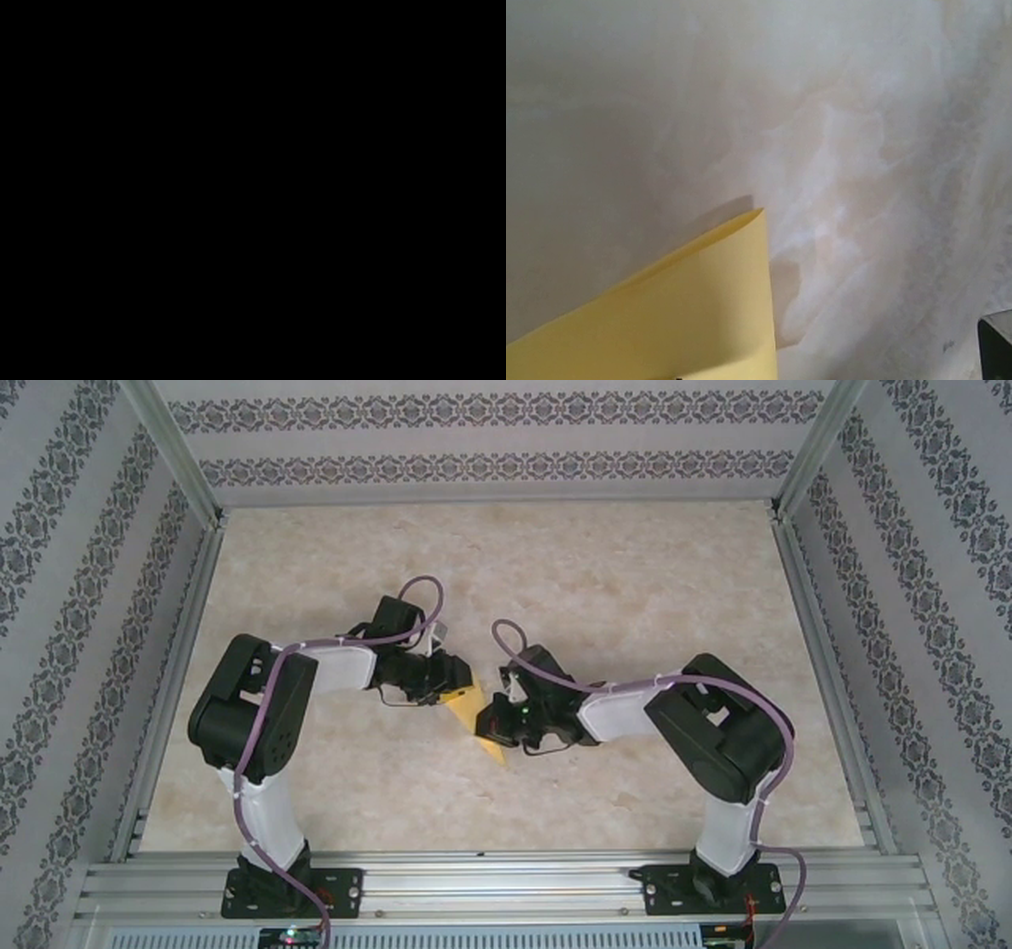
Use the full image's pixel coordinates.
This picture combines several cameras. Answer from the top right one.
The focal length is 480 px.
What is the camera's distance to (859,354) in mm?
154

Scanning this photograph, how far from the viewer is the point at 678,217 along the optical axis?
8.2 centimetres

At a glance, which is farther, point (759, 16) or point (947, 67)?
point (947, 67)

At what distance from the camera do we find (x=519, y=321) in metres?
0.064

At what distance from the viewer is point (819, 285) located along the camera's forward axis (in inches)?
4.86

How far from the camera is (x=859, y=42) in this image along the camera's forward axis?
111mm

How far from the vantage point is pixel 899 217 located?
0.493 ft

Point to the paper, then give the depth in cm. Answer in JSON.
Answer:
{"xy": [678, 311], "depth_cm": 8.7}

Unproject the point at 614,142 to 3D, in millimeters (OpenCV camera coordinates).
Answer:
(-21, -7, 69)

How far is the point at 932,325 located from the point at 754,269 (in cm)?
13.2

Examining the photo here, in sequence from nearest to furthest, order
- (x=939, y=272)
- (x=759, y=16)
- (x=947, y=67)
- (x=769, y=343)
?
(x=759, y=16)
(x=769, y=343)
(x=947, y=67)
(x=939, y=272)

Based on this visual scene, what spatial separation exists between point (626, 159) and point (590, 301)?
0.90 inches

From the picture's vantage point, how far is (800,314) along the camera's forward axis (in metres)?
0.120

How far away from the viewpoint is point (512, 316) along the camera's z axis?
6.3cm

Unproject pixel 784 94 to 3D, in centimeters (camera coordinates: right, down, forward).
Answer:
(0.5, -1.9, 9.5)

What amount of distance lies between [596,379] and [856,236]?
0.080m

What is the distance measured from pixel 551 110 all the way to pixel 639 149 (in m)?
0.015

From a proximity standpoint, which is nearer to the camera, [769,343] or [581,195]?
[581,195]
